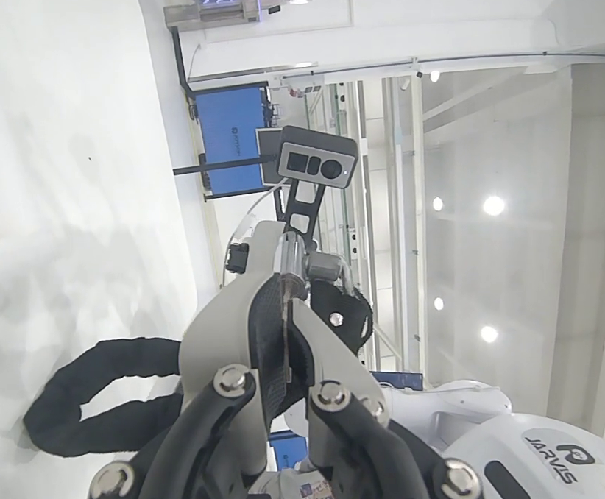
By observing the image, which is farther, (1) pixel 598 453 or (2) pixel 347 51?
(2) pixel 347 51

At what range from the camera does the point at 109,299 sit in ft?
1.162

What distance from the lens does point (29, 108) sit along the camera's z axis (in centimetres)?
27.7

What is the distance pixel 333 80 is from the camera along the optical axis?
14.672 feet

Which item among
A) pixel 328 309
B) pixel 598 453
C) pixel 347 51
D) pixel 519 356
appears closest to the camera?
pixel 328 309

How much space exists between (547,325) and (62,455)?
5489 millimetres

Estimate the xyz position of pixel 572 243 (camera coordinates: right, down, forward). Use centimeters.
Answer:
(323.6, -6.9, 433.8)

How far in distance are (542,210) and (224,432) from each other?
527.8cm

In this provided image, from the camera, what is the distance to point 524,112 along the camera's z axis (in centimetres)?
449.2

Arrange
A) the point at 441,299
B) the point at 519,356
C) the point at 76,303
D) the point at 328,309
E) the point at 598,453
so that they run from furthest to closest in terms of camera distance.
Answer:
the point at 441,299, the point at 519,356, the point at 598,453, the point at 76,303, the point at 328,309

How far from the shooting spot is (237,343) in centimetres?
10.1

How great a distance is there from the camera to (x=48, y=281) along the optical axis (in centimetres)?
25.7

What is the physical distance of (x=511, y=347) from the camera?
4.907 m

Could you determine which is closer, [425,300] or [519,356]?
[519,356]

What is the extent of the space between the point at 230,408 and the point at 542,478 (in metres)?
0.419

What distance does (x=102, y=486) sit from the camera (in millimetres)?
61

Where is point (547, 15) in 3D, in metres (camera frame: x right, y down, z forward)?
(2.555, -2.437, 3.911)

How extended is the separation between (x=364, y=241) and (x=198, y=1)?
405.8 centimetres

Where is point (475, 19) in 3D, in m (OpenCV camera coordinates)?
(1.799, -2.388, 3.946)

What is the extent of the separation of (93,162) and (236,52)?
450.8 centimetres

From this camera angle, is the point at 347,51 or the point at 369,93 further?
the point at 369,93

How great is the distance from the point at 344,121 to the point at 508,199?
8.693 feet

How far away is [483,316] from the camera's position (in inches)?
203.30
